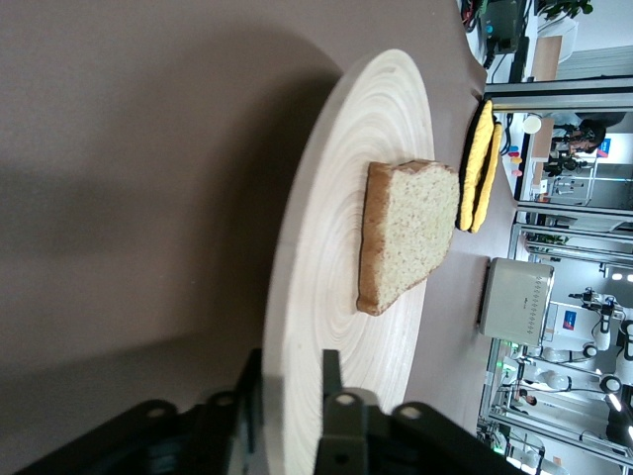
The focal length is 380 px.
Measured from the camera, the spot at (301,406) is 19.2 cm away.
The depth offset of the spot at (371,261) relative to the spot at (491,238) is -87.9 cm.
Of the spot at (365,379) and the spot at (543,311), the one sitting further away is the spot at (543,311).
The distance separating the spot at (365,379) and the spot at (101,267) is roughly 23.0 cm.
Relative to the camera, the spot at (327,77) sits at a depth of 25.8 cm.
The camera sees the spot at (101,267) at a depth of 14.3 cm.
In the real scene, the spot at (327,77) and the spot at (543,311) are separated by 108.9 cm, point to point.
